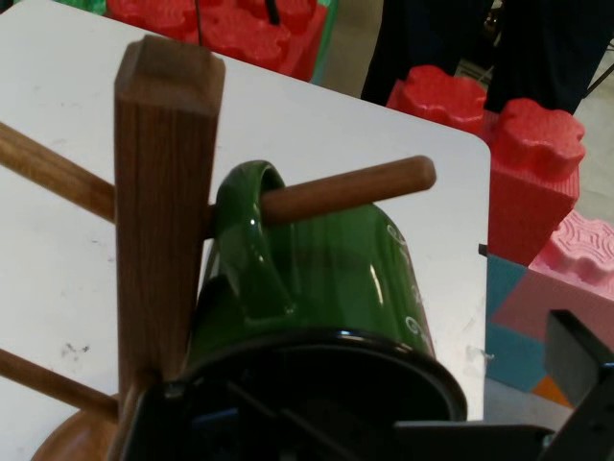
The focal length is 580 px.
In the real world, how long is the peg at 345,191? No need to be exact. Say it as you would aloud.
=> Five centimetres
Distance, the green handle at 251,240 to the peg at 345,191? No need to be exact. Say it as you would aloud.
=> Three centimetres
